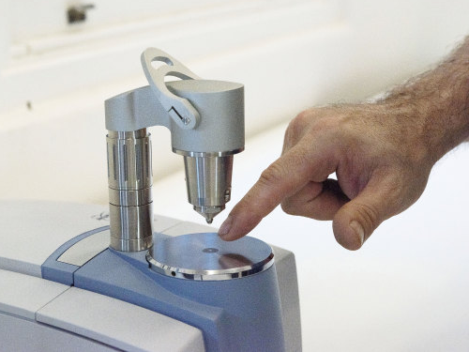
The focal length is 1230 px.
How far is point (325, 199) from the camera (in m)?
1.08
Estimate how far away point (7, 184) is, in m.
1.28
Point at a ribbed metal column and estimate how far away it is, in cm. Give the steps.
Pixel: (129, 190)
Opposite edges: (128, 131), (131, 251)
Size in the image = √((131 − 128)² + (251 − 131)²) = 120 px
Actual size ≈ 8.9 cm
Depth = focal length × actual size / size in the image = 1230 × 8.9 / 120 = 91.2 cm
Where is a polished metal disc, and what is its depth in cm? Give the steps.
Pixel: (209, 257)
Opposite edges: (145, 256), (272, 257)
Size in the image = √((272 − 145)² + (257 − 256)²) = 127 px
Actual size ≈ 9.2 cm
Depth = focal length × actual size / size in the image = 1230 × 9.2 / 127 = 89.1 cm
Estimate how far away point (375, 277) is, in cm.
125.9
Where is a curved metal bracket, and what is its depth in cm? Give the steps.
Pixel: (162, 90)
Opposite edges: (149, 48), (191, 128)
Size in the image = √((191 − 149)² + (128 − 48)²) = 90 px
Actual size ≈ 6.2 cm
Depth = focal length × actual size / size in the image = 1230 × 6.2 / 90 = 84.7 cm
